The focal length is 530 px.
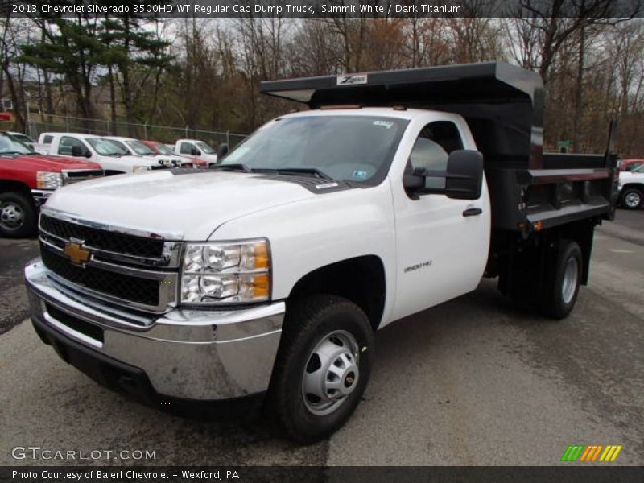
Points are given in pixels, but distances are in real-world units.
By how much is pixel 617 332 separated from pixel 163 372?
469 cm

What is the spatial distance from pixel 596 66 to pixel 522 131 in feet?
82.2

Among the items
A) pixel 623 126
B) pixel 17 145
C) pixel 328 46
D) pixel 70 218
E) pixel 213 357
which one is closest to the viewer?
pixel 213 357

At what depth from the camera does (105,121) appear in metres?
30.6

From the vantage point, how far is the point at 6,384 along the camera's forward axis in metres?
3.73

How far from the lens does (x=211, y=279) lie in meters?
2.53

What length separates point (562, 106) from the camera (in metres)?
29.5

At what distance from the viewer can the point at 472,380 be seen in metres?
4.10

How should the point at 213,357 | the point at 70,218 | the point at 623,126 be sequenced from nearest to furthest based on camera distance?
the point at 213,357 → the point at 70,218 → the point at 623,126

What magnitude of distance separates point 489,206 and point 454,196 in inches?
47.4

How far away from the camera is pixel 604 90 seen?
123ft

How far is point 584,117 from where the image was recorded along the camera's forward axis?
36188mm

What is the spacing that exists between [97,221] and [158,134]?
32.9 metres

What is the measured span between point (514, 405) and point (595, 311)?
298 centimetres

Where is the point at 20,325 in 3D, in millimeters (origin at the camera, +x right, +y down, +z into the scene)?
(-2805, 783, 4965)

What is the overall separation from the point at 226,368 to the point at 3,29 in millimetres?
40373

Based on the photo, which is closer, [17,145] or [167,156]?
[17,145]

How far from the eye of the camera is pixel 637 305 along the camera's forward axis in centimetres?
637

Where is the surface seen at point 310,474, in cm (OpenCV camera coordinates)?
(-6, 124, 284)

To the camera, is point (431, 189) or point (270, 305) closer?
point (270, 305)

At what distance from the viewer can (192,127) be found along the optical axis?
40750mm

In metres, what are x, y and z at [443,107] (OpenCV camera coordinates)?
(1.18, -1.30, 5.16)

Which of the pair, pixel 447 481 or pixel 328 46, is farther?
pixel 328 46
